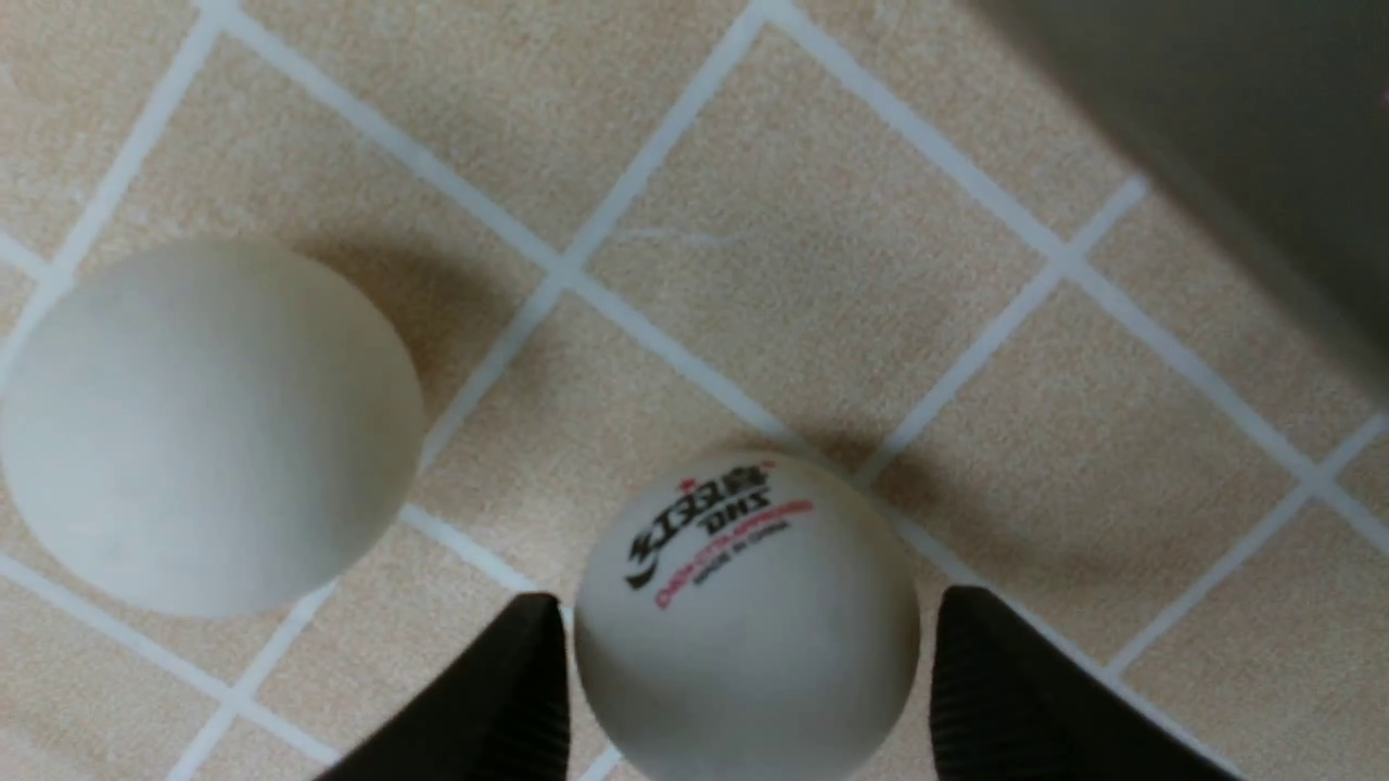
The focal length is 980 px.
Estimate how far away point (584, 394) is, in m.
0.13
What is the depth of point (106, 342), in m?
0.09
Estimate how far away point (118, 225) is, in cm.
11.8
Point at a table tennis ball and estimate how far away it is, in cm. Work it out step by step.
Location: (214, 419)
Edges: (136, 257), (287, 600)
Span in pixels = √((287 - 136)² + (600 - 257)²) = 375 px
Physical span ≈ 3.6 cm
Distance = focal length · physical span / span in pixels = 980 · 3.6 / 375 = 9.4 cm
